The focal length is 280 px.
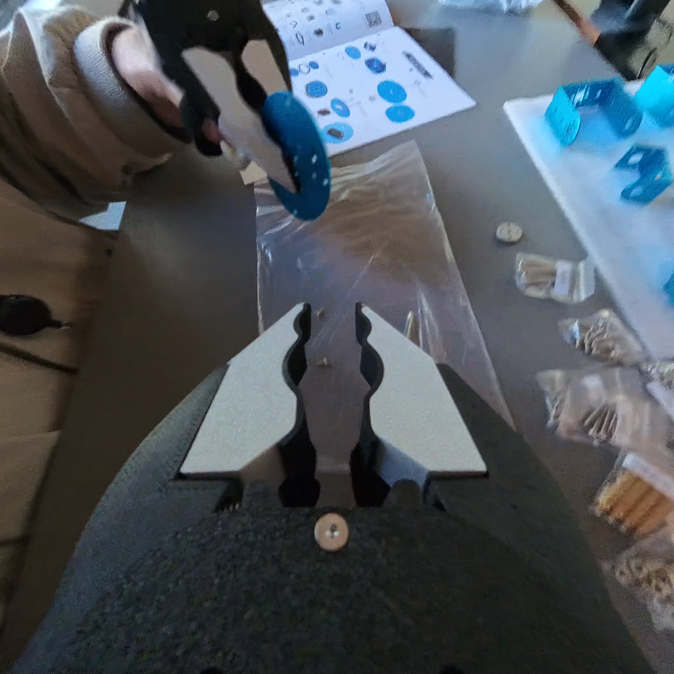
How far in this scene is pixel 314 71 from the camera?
0.383 m

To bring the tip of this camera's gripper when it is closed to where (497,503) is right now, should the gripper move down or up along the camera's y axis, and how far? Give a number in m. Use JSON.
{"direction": "down", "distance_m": 0.049}

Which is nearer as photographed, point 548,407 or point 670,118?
point 548,407

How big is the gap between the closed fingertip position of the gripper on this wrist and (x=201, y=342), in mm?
143

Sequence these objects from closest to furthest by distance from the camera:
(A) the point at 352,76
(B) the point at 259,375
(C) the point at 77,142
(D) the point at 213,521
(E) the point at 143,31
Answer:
(D) the point at 213,521 → (B) the point at 259,375 → (E) the point at 143,31 → (C) the point at 77,142 → (A) the point at 352,76

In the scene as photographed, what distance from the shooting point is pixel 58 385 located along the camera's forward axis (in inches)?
8.91

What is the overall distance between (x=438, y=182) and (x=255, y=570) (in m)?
0.333

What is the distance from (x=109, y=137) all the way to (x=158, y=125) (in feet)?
0.179

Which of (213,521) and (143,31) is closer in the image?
(213,521)

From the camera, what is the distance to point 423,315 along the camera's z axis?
9.10 inches

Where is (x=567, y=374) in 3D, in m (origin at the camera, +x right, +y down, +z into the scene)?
(0.163, 0.026, 0.200)

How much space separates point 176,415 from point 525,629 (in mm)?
81

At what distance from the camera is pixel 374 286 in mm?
245

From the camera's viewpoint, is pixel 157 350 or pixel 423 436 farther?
pixel 157 350

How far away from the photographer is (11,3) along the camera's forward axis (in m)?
1.172

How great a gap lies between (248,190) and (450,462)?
1.083ft

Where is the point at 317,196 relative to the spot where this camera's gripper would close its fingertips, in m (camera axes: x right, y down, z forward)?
(-0.014, -0.087, 0.054)

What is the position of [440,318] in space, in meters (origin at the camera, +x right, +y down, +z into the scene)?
(0.083, -0.015, 0.229)

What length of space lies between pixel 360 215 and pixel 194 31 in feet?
0.555

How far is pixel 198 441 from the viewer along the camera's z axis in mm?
70

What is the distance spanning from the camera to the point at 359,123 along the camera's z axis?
33.7cm

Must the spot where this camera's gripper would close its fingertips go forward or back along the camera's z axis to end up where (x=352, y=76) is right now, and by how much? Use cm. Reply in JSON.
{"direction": "forward", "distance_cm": 22.1}

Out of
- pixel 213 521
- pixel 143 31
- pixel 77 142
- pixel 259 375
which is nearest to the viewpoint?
pixel 213 521

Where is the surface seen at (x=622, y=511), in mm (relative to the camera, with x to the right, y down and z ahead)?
(166, 102, 165)

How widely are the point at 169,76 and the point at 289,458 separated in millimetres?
246

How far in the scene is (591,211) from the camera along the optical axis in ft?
0.836

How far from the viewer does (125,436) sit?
8.31 inches
